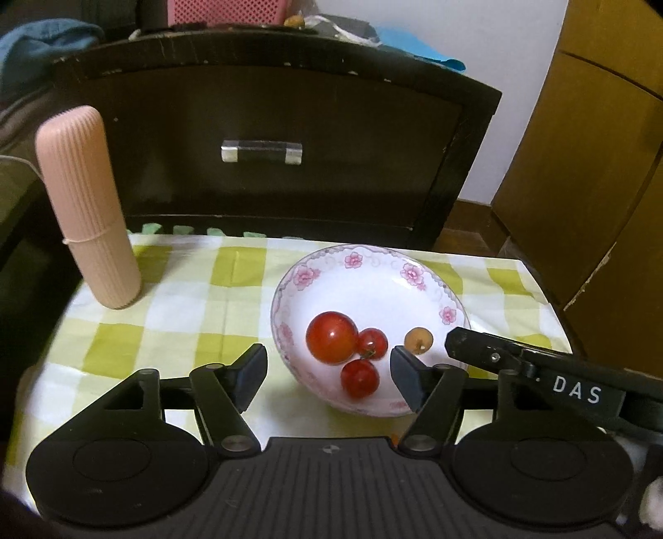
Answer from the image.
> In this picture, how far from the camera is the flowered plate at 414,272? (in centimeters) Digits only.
32.3
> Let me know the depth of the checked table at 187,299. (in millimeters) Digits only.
285
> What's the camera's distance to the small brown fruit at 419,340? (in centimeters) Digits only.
26.5
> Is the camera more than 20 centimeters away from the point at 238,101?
yes
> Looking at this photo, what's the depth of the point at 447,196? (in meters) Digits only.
0.410
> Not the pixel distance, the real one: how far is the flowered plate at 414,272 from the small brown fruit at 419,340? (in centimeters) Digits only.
8.6
